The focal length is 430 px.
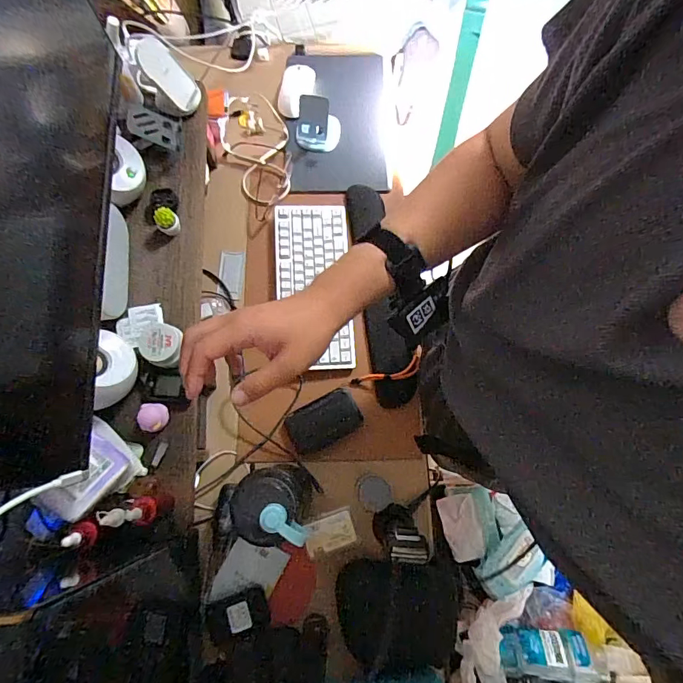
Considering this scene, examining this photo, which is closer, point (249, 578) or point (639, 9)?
point (639, 9)

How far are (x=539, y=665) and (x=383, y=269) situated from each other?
0.774m

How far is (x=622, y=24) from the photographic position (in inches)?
9.15

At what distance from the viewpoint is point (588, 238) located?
260mm

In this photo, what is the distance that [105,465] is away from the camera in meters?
0.564

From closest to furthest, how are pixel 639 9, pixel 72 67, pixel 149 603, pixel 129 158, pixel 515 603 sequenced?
pixel 639 9
pixel 149 603
pixel 129 158
pixel 515 603
pixel 72 67

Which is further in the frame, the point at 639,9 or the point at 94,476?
the point at 94,476

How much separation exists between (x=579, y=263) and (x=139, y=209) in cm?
68.6

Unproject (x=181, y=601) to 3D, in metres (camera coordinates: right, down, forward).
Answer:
(-0.233, 0.379, 0.628)

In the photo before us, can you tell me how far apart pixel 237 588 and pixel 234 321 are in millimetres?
497

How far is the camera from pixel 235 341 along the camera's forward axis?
358 millimetres

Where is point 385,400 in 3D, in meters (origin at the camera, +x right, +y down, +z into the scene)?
(0.076, 0.102, 0.744)

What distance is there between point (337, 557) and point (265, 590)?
12.4cm

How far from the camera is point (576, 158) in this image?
10.74 inches

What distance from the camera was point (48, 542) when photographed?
59.3 centimetres

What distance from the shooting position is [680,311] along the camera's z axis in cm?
20.6

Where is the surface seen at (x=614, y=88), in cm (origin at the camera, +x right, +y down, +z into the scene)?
(15.2, -14.1, 24.0)

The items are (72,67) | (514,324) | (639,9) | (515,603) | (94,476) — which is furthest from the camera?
(72,67)

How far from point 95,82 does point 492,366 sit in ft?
3.655

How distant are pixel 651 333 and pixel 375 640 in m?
0.810

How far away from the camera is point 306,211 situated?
2.646 ft

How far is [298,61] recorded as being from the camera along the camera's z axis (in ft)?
2.967
